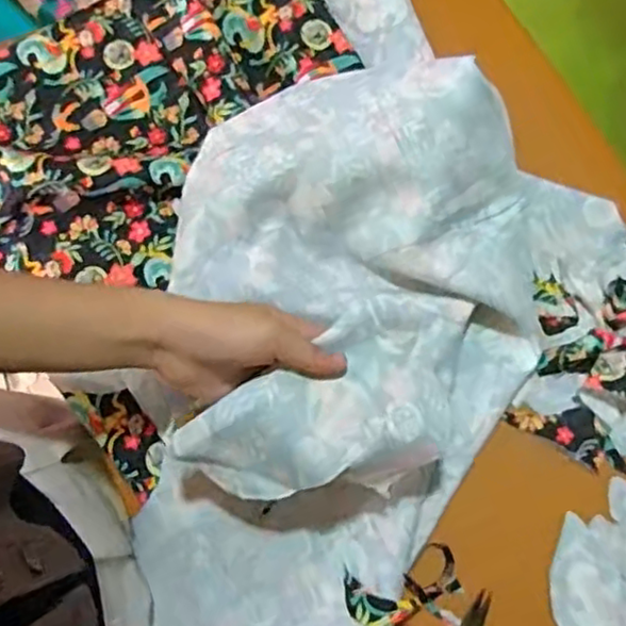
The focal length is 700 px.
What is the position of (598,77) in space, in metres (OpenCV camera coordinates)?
(0.396, -0.327, 0.986)

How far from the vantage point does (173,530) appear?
516 millimetres

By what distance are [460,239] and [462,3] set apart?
359mm

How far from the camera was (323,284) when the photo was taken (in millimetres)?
545

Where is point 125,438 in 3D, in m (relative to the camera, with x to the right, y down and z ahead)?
(-0.142, 0.095, 0.526)

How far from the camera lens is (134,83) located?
23.86 inches

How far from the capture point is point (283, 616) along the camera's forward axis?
0.51 meters

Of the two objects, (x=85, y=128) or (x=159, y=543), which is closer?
(x=159, y=543)

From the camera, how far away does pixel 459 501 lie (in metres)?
0.54

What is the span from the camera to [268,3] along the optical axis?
608mm

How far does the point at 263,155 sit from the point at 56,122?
0.667 ft

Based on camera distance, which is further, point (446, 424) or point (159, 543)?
point (159, 543)

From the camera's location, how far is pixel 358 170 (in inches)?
20.09

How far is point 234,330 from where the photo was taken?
0.40 metres

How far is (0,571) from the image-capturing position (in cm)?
29.9

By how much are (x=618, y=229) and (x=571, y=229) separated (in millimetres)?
39

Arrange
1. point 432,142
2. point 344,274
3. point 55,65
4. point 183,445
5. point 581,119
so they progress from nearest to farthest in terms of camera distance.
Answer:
point 183,445 < point 432,142 < point 344,274 < point 55,65 < point 581,119

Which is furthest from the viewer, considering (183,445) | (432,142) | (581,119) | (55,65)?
(581,119)

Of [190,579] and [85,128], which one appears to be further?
[85,128]

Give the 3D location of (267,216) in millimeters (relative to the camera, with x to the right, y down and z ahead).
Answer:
(-34, -73, 531)

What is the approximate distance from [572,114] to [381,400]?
0.57 m

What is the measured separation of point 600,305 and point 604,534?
0.582ft

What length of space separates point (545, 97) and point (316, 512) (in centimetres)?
57.5
